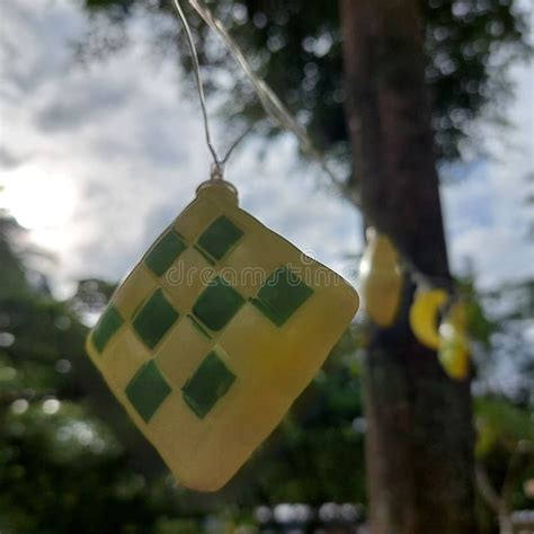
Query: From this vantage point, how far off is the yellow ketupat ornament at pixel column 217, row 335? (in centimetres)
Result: Roughly 19.3 centimetres.
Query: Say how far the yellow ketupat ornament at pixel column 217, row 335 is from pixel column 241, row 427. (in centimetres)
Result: Roughly 1.8 centimetres.
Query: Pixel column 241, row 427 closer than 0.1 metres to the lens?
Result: No.
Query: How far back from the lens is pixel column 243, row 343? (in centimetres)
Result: Roughly 18.9 centimetres.
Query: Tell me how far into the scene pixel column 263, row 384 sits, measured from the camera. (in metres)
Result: Roughly 0.187 metres.
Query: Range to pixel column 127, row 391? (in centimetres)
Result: Roughly 20.1 centimetres.
